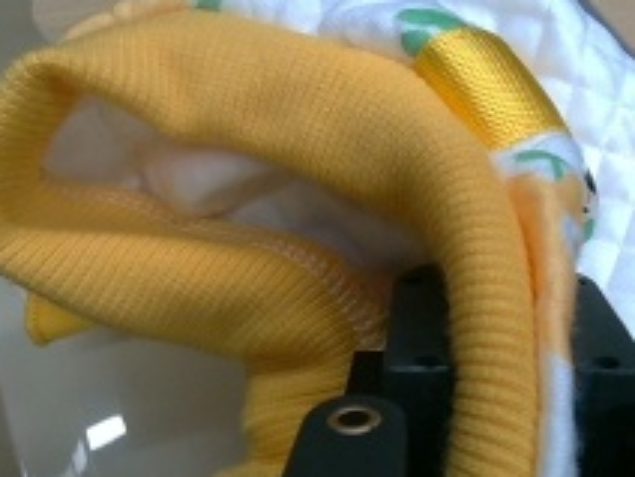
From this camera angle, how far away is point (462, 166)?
8.6 centimetres

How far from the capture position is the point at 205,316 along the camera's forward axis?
11.2 cm

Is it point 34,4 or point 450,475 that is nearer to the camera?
point 450,475

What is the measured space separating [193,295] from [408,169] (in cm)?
4.2

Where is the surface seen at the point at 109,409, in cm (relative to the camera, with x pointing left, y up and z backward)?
(5.8, -4.9, -19.3)

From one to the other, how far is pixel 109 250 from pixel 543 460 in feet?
0.236

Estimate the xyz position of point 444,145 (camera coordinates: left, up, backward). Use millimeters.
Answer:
(-18, 13, -88)

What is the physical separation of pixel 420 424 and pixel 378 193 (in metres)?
0.034

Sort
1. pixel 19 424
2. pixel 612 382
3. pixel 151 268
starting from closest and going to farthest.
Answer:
pixel 612 382 → pixel 151 268 → pixel 19 424

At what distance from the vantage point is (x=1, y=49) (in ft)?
0.638

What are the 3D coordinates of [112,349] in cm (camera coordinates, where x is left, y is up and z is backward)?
(5.9, -3.3, -20.2)

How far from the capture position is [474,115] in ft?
0.320

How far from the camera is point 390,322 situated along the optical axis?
0.088 metres

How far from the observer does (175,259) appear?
109 millimetres

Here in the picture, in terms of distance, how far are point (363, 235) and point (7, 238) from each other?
0.054 meters

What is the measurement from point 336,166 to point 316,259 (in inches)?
0.93

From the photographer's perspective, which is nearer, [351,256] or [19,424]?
[351,256]

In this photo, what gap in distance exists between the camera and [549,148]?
0.094 m

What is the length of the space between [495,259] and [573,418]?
22 mm

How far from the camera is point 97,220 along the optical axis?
0.375ft

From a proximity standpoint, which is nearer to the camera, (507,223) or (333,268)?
(507,223)

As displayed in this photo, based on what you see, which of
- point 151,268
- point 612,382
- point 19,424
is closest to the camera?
point 612,382

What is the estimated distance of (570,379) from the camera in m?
0.076
